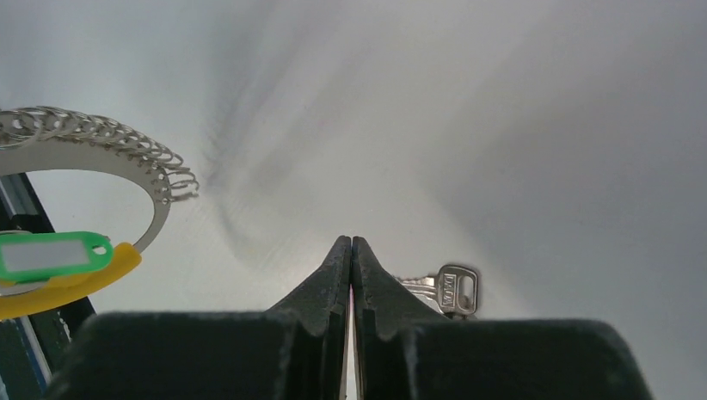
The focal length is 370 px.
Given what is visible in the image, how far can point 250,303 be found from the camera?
0.795 ft

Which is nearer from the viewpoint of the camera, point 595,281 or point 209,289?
point 595,281

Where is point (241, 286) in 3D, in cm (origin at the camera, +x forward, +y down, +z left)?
(24.7, 5.8, 7.5)

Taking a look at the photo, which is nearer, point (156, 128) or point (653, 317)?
point (653, 317)

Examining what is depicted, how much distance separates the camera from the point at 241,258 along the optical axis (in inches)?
9.78

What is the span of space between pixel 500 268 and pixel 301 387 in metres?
0.160

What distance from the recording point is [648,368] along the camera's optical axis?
14.9 cm

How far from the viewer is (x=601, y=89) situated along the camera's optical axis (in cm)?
16.2

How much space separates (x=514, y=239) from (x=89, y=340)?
0.173 m

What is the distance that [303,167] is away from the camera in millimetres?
230

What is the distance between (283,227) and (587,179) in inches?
6.56

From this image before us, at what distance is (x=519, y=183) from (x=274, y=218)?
145mm

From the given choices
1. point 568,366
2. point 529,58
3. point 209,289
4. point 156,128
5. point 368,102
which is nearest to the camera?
point 568,366

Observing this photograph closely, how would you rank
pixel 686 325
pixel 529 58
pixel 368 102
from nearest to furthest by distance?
pixel 686 325
pixel 529 58
pixel 368 102

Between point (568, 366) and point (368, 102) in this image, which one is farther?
point (368, 102)

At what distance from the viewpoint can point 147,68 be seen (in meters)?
0.304

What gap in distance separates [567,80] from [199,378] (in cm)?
19.0

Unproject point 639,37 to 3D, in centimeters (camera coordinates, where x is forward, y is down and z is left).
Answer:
(15.7, -7.0, -12.2)

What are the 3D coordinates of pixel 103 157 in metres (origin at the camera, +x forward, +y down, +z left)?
(0.200, -0.023, 0.136)

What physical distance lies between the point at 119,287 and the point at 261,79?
8.31 inches

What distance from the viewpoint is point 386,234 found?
0.667 ft

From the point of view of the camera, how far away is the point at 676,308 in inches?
5.75

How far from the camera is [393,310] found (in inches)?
3.05
